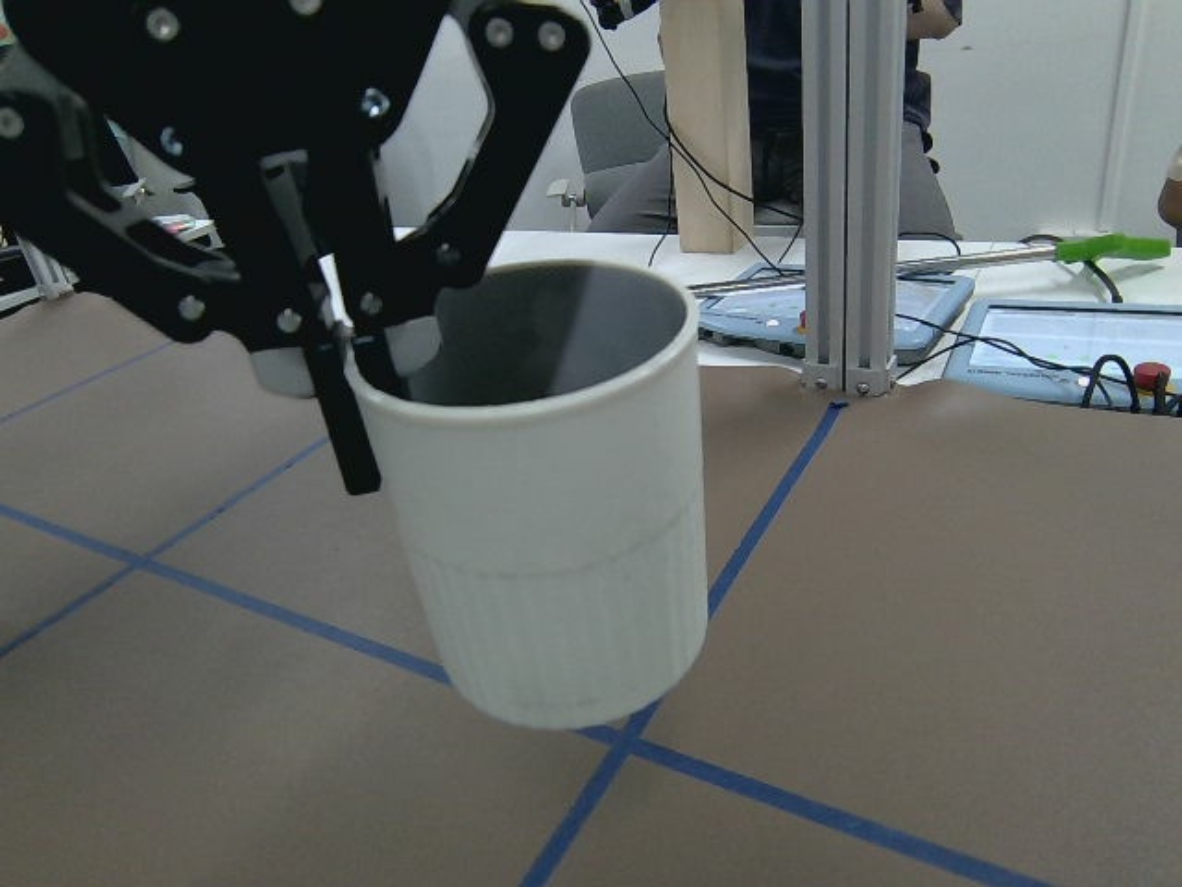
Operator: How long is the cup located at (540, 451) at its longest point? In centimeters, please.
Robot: 13.3 cm
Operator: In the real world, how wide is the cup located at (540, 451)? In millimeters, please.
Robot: 81 mm
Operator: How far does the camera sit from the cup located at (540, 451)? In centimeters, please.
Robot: 19.2 cm
